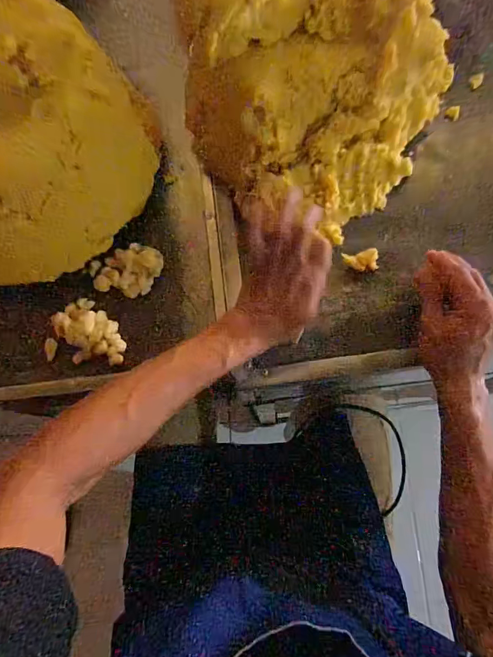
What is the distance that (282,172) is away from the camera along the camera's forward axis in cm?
48.0

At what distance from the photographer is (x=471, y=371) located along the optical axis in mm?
379

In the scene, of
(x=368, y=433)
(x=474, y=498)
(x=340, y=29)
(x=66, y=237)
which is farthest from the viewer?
(x=368, y=433)

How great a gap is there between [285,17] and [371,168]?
0.184 meters

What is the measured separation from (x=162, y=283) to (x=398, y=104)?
354mm

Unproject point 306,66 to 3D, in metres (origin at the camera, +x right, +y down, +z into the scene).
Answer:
(0.066, -0.289, 0.448)

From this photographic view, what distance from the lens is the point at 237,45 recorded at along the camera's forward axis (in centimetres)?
41.9

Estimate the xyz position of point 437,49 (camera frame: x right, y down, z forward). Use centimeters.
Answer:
(21.4, -31.1, 44.6)

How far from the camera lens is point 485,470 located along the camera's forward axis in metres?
0.364

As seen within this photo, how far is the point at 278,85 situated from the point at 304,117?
0.044 meters

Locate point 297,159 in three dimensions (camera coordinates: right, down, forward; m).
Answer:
(0.062, -0.203, 0.482)

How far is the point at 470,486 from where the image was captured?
0.367 m

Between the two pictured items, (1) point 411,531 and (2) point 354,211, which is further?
(1) point 411,531

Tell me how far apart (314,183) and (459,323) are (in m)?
0.238

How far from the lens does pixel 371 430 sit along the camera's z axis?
555 mm

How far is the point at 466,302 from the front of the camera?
1.266ft

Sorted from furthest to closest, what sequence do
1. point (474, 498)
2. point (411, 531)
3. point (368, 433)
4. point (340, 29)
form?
point (411, 531)
point (368, 433)
point (340, 29)
point (474, 498)

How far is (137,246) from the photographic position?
0.502 metres

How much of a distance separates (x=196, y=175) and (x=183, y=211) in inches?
2.47

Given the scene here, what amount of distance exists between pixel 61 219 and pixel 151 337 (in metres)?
0.172

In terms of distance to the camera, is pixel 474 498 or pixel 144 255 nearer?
pixel 474 498

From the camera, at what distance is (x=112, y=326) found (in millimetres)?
478
